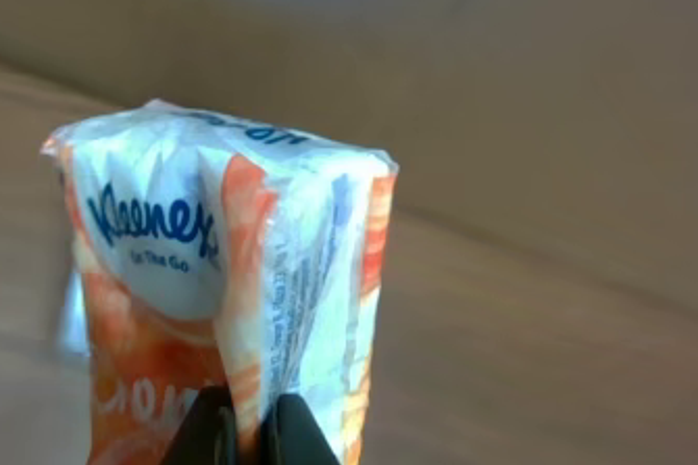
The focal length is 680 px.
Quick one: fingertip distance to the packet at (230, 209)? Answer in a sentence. Measured at the fingertips, my distance to the packet is 32 mm.
